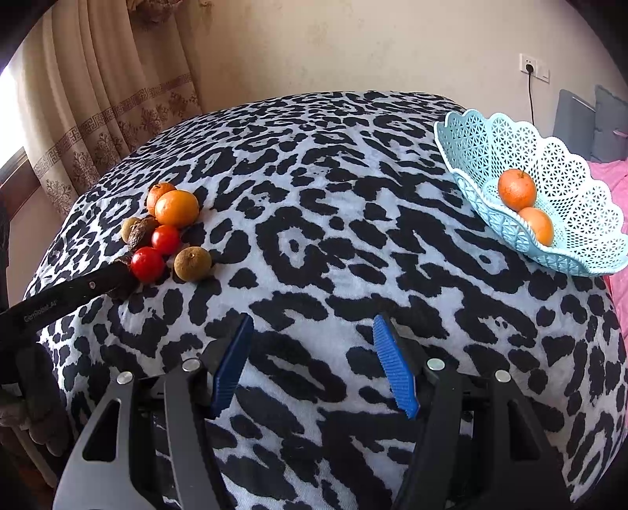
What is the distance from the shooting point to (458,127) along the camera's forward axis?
0.605 ft

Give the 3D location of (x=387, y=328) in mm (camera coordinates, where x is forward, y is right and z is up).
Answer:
(100, 34, -32)

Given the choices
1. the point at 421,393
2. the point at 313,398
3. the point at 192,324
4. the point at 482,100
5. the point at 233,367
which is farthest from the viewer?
the point at 482,100

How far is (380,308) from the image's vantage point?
13.2cm

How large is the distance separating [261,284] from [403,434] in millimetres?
122

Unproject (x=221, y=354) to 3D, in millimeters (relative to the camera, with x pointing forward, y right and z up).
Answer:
(81, -34, -37)

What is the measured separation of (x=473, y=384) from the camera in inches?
2.46

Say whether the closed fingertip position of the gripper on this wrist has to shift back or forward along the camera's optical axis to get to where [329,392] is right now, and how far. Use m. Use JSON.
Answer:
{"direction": "back", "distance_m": 0.024}

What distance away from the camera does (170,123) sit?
2.919ft

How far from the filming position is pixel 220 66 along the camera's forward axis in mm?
794

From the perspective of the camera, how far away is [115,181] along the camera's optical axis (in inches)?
12.74

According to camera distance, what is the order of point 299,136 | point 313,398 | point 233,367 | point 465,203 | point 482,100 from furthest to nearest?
point 482,100 > point 299,136 > point 465,203 > point 313,398 > point 233,367

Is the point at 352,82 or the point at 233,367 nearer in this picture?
the point at 233,367

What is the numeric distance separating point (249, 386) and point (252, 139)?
0.302 metres

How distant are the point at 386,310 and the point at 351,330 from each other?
0.023m

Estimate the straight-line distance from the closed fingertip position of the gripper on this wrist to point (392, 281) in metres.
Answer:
0.055

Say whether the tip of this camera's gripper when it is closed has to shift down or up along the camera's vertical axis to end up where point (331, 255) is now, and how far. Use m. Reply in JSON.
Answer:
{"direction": "up", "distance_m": 0.038}

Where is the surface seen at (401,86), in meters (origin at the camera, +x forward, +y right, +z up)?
(0.733, 0.359, 0.677)

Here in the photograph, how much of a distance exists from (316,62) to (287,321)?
3.342 ft

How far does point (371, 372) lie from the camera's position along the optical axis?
0.357 feet

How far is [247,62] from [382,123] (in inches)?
35.67

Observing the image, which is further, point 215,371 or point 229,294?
point 229,294

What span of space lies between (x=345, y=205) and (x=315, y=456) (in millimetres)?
173

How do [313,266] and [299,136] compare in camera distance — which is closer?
[313,266]

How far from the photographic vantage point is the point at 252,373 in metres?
0.116

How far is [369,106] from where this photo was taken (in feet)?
1.157

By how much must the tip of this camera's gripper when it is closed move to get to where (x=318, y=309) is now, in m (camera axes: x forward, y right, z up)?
(0.008, 0.003, 0.006)
